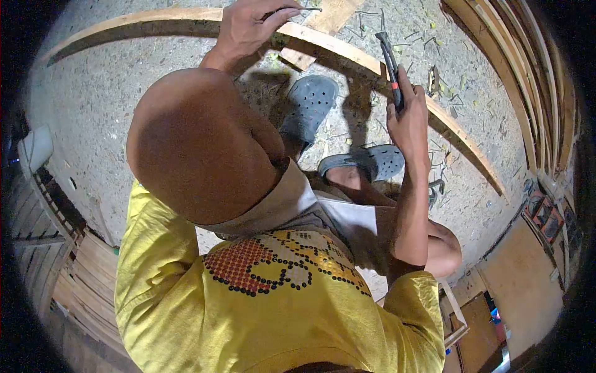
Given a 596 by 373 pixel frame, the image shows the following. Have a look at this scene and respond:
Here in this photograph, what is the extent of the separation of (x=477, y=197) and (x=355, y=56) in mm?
1189

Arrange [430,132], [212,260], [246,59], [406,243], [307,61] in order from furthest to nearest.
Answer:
[430,132], [246,59], [307,61], [406,243], [212,260]

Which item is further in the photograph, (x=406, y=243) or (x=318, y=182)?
(x=318, y=182)

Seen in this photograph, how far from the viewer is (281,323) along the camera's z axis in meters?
0.157

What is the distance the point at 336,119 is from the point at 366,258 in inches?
15.52

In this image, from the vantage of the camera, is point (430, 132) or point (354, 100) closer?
point (354, 100)

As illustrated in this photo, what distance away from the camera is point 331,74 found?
462mm

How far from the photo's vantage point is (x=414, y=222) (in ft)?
0.967

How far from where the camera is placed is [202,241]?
2.556ft

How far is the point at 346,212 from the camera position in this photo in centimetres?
43.4

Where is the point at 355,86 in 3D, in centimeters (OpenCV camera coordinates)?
(16.6, -28.1, 48.6)

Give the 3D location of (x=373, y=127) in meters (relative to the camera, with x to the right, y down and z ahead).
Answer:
(0.239, -0.176, 0.553)

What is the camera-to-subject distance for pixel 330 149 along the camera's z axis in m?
0.596

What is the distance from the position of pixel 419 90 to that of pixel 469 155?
0.707m

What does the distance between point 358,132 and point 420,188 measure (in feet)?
1.093

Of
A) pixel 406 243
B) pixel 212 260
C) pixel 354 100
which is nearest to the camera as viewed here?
pixel 212 260

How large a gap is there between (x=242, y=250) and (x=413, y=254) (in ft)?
0.987

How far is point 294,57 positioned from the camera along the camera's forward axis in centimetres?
36.6

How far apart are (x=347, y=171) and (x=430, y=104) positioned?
0.304 m

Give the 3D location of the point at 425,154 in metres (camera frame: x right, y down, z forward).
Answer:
(0.215, -0.049, 0.268)

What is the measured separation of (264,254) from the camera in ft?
0.739

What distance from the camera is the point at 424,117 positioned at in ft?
0.831
